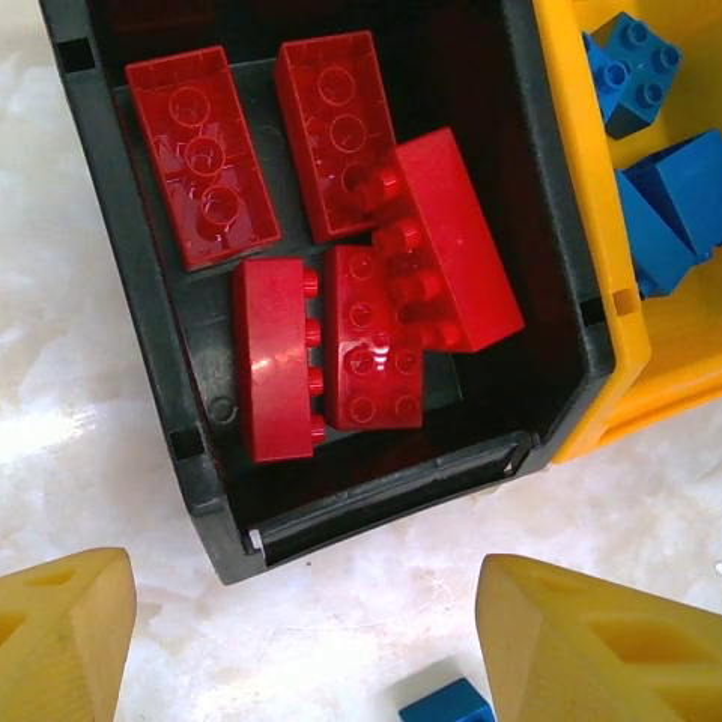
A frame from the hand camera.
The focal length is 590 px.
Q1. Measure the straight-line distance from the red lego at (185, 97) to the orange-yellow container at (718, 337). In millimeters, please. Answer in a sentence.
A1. The real-world distance between the red lego at (185, 97) and the orange-yellow container at (718, 337) is approximately 218 millimeters.

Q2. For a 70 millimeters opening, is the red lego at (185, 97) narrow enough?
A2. yes

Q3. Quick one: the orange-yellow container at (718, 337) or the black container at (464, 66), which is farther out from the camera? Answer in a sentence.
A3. Of the two, the black container at (464, 66) and the orange-yellow container at (718, 337), the farther is the orange-yellow container.

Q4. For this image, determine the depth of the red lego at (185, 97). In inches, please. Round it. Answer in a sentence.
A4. From the viewpoint of this photo, the red lego at (185, 97) is 7 inches away.

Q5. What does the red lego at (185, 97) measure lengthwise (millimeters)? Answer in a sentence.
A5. The longest visible dimension of the red lego at (185, 97) is 63 millimeters.

